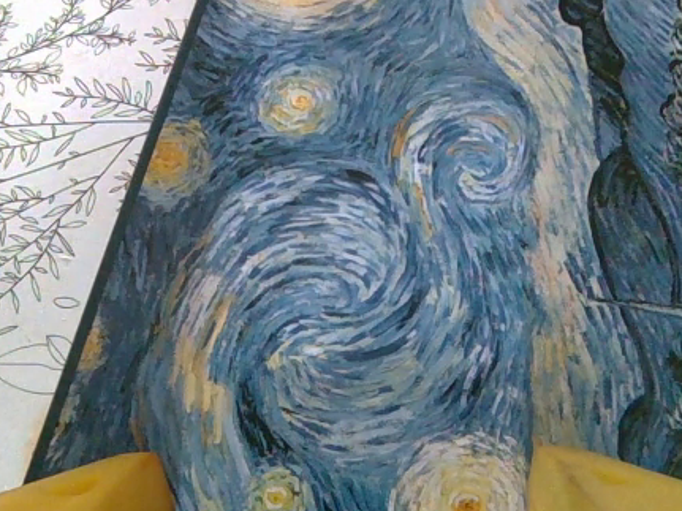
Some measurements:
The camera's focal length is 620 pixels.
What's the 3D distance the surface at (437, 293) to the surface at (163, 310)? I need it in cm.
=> 8.0 centimetres
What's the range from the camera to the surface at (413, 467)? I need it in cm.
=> 16.6 centimetres
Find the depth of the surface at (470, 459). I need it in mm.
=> 167 millimetres
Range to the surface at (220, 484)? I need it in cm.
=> 16.3 centimetres
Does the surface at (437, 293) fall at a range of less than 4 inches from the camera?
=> no
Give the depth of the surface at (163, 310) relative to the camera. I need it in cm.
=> 17.9 centimetres
